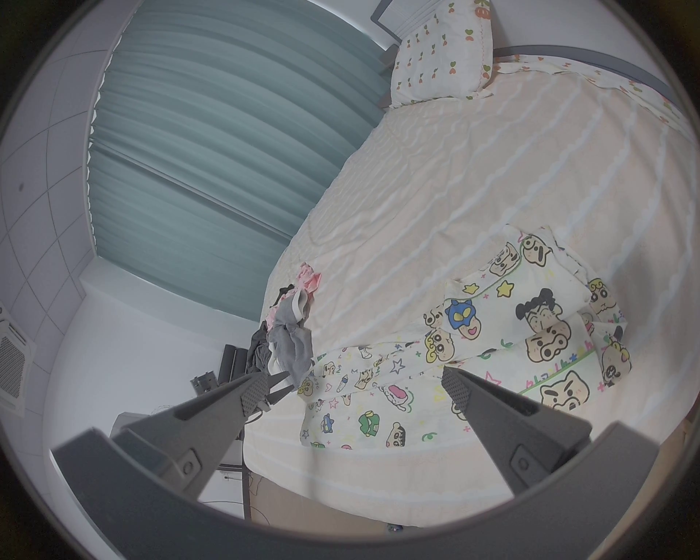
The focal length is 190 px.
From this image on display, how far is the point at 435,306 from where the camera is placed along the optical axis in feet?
0.899

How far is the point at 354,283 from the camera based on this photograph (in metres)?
0.476

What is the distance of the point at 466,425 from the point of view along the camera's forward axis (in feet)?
0.551

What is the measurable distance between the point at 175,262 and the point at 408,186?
2489 millimetres

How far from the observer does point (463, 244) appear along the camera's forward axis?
27.0 centimetres

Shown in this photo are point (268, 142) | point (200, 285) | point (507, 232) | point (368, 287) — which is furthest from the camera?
point (200, 285)

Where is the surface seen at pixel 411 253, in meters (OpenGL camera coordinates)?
(0.121, 0.052, -0.358)

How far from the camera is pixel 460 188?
0.305m

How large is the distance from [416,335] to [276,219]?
5.396ft

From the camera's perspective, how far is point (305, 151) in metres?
1.218

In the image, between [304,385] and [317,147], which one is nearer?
[304,385]

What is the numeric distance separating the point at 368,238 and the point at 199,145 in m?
1.591

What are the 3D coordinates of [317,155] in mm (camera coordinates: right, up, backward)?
(-246, 942, -1250)

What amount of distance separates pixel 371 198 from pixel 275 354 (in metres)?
0.604

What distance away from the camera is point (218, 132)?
979 mm

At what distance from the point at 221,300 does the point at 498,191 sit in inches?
111.03

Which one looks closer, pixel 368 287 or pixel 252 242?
pixel 368 287

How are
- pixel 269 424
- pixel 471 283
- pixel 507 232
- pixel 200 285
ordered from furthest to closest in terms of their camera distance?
pixel 200 285 > pixel 269 424 > pixel 471 283 > pixel 507 232

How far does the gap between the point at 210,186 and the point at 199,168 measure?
17.6cm

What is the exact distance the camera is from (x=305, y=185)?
140.9 cm

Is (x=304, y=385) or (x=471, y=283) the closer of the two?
(x=471, y=283)

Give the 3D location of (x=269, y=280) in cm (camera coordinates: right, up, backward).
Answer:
(-70.4, 0.1, -158.2)

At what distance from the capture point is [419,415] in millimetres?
214
